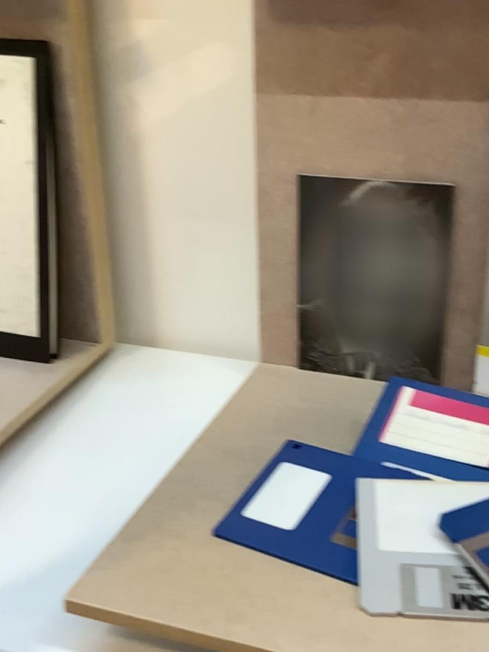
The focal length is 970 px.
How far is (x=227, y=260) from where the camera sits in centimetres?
78

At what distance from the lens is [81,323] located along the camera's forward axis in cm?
77

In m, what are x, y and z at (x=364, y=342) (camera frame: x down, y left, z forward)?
(0.01, -0.09, 0.70)

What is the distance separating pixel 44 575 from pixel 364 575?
0.19 m

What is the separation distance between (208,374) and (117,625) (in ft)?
0.93

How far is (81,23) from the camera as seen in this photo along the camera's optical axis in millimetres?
709

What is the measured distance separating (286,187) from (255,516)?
0.80ft

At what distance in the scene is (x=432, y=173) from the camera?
0.64m

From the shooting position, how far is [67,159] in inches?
28.5

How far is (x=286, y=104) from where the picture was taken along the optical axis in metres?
0.66

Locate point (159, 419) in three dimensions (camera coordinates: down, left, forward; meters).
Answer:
(0.07, 0.06, 0.71)

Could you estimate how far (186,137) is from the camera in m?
0.74

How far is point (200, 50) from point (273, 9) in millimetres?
79

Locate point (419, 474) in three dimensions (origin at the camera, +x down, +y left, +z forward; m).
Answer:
(0.09, -0.10, 0.56)

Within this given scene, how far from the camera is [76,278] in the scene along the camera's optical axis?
755 millimetres

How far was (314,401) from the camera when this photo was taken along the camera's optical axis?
682 millimetres
